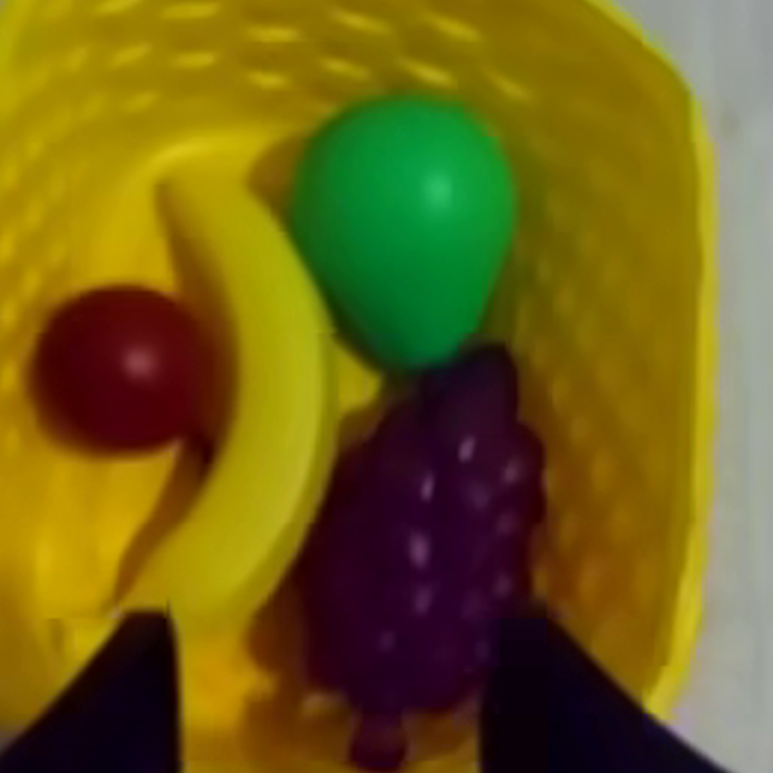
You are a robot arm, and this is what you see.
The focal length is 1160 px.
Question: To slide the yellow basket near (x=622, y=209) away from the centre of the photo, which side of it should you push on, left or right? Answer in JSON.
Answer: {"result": "left"}

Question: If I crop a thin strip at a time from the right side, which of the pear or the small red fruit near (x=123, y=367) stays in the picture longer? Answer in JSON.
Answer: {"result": "the small red fruit"}

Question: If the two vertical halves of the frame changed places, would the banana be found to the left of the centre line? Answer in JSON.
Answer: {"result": "no"}

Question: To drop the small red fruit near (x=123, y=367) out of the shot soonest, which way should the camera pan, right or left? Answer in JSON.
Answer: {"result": "right"}

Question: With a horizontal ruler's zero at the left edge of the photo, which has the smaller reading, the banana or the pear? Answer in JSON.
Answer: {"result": "the banana"}

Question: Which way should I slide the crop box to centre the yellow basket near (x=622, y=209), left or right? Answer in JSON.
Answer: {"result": "right"}

